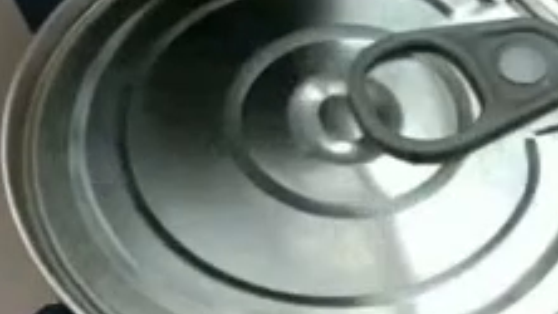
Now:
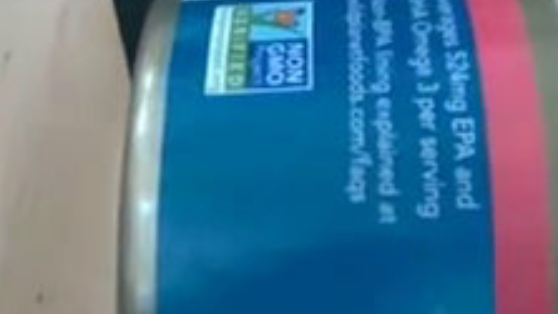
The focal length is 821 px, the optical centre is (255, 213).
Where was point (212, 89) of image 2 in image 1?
moved
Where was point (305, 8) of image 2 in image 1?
moved
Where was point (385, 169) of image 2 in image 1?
moved
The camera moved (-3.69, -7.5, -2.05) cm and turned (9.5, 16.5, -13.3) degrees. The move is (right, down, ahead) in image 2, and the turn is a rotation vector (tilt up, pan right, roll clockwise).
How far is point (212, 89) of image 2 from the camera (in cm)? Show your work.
Same point in image 1: it moved, so can't triangulate
Depth by eye: about 8.3 cm
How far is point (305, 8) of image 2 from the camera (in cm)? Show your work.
Same point in image 1: it moved, so can't triangulate
Depth by eye: about 8.8 cm
